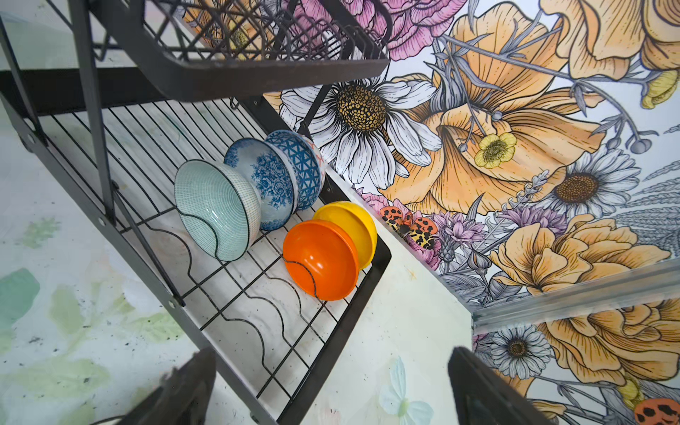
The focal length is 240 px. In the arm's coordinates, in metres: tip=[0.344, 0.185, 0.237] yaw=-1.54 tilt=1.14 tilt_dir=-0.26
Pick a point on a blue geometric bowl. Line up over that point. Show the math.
Blue geometric bowl: pixel (284, 139)
Spot straight below the gripper: (215, 384)
Error right in the image ≈ 0.002 m
Error up in the image ≈ 0.266 m
Image right, in the arm's axes = (cos(yaw), sin(yaw)) = (cos(-1.54), sin(-1.54)) = (0.031, -1.000)
Image up, in the arm's axes = (-sin(yaw), cos(yaw)) = (1.000, 0.031)
Move = error right × image right + error up × image up = 0.002 × (0.031, -1.000) + 0.266 × (1.000, 0.031) = (0.266, 0.006) m
Goal = tip + move = (0.344, 0.185) + (0.266, 0.006) = (0.610, 0.191) m
Distance to move = √(0.266² + 0.006²) = 0.266 m
Lined up already (within 0.02 m)? 0.266 ≥ 0.02, so no
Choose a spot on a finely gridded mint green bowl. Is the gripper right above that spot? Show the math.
Finely gridded mint green bowl: pixel (216, 197)
Spot straight below the gripper: (215, 384)
Error right in the image ≈ -0.055 m
Error up in the image ≈ 0.191 m
Image right, in the arm's axes = (cos(yaw), sin(yaw)) = (cos(-1.54), sin(-1.54)) = (0.031, -1.000)
Image up, in the arm's axes = (-sin(yaw), cos(yaw)) = (1.000, 0.031)
Move = error right × image right + error up × image up = -0.055 × (0.031, -1.000) + 0.191 × (1.000, 0.031) = (0.189, 0.061) m
Goal = tip + move = (0.344, 0.185) + (0.189, 0.061) = (0.533, 0.246) m
Distance to move = √(0.189² + 0.061²) = 0.199 m
Lined up (within 0.02 m)? 0.199 ≥ 0.02, so no
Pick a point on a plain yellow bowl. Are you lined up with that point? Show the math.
Plain yellow bowl: pixel (343, 213)
Spot straight below the gripper: (215, 384)
Error right in the image ≈ 0.113 m
Error up in the image ≈ 0.202 m
Image right, in the arm's axes = (cos(yaw), sin(yaw)) = (cos(-1.54), sin(-1.54)) = (0.031, -1.000)
Image up, in the arm's axes = (-sin(yaw), cos(yaw)) = (1.000, 0.031)
Move = error right × image right + error up × image up = 0.113 × (0.031, -1.000) + 0.202 × (1.000, 0.031) = (0.206, -0.107) m
Goal = tip + move = (0.344, 0.185) + (0.206, -0.107) = (0.550, 0.078) m
Distance to move = √(0.206² + (-0.107)²) = 0.232 m
Lined up (within 0.02 m)? 0.232 ≥ 0.02, so no
